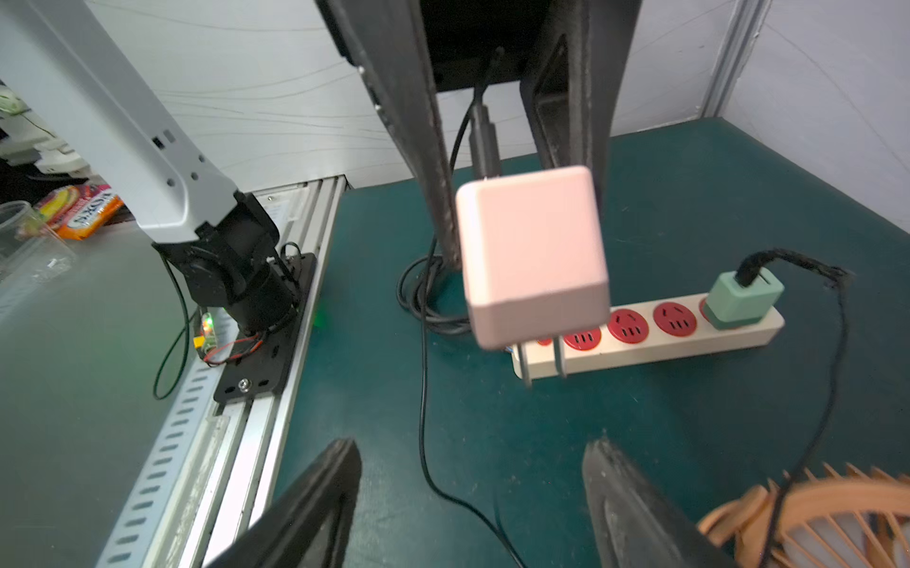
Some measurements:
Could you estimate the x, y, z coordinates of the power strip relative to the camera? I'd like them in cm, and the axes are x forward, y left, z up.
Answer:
30.0, -14.0, -6.6
